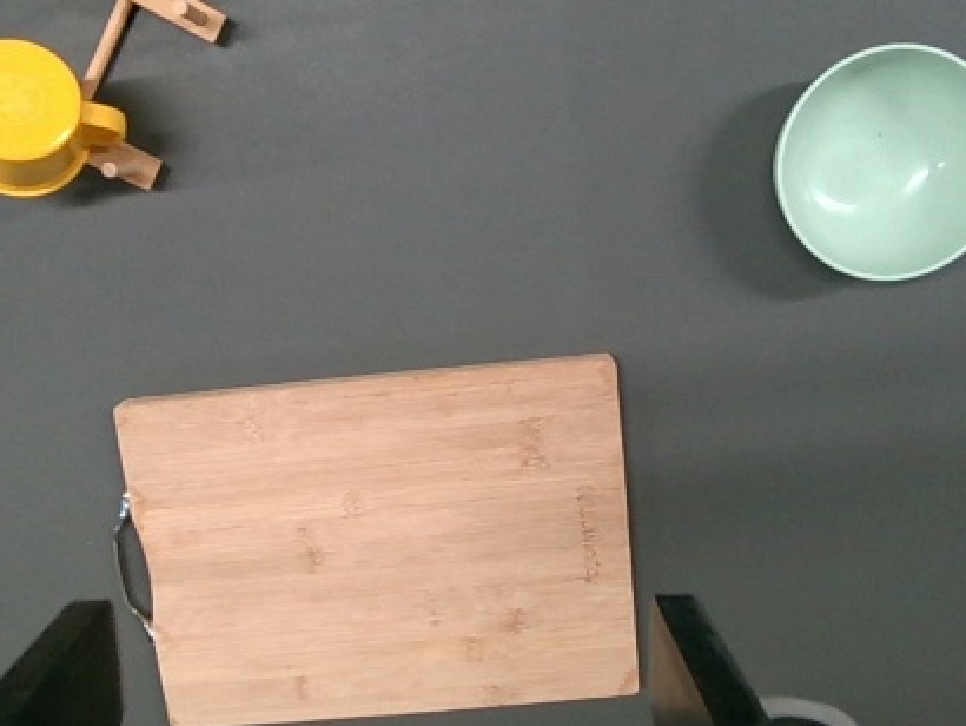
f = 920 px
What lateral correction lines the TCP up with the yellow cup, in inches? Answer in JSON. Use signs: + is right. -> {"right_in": -8.5}
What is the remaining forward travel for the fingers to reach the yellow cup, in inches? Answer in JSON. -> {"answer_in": 13.0}
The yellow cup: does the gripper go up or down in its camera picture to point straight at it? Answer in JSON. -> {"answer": "up"}
